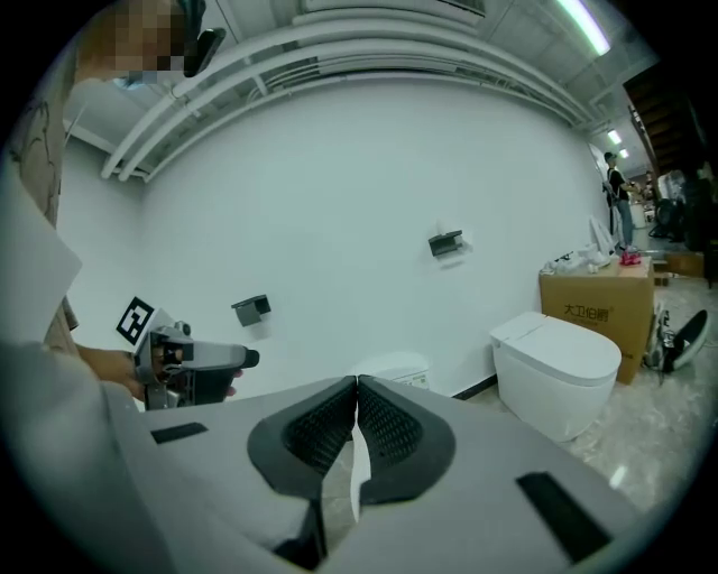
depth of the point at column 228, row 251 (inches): 34.2
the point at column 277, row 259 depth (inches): 34.6
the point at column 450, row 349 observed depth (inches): 36.1
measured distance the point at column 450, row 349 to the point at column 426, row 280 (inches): 17.5
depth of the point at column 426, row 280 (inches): 35.6
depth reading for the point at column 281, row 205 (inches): 34.3
